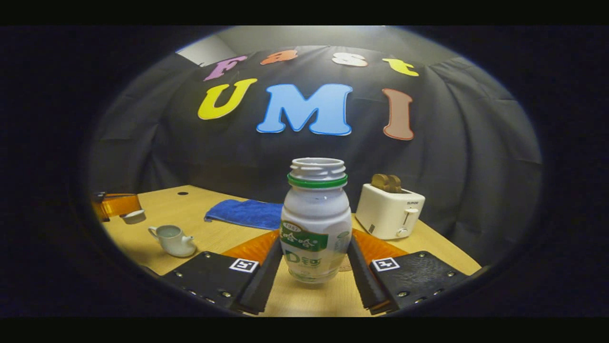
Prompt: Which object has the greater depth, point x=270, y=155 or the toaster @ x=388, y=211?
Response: point x=270, y=155

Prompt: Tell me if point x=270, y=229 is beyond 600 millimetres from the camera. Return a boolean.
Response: false

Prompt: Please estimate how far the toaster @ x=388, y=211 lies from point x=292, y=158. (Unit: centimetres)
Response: approximately 39.4 centimetres

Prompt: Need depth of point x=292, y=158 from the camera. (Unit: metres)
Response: approximately 0.575 metres

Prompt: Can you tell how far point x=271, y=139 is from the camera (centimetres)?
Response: approximately 57.0 centimetres

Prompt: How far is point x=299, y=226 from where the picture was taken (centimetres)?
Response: approximately 10.2 centimetres

